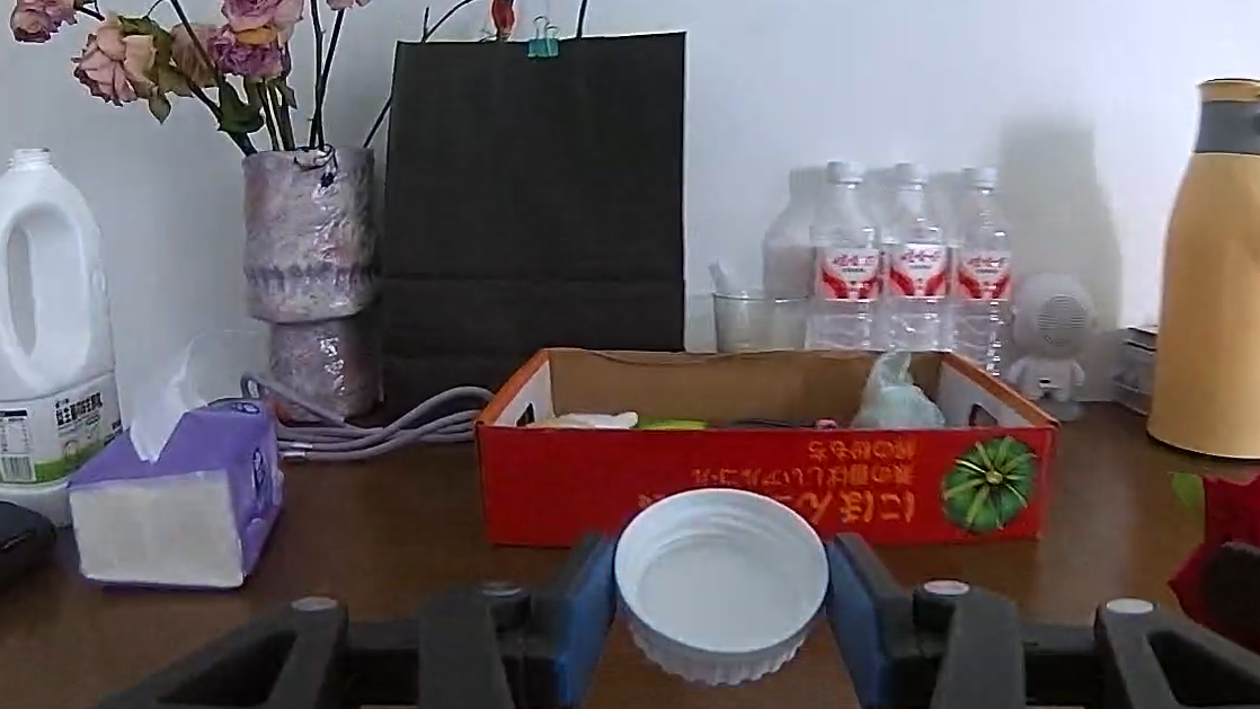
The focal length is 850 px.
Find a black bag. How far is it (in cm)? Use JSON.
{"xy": [531, 177], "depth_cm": 64.9}
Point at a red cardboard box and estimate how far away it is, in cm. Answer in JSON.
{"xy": [968, 482], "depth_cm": 45.1}
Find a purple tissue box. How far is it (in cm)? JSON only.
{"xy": [186, 517], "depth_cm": 35.2}
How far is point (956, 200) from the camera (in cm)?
75.0
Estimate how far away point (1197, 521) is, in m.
0.478
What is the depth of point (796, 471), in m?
0.444
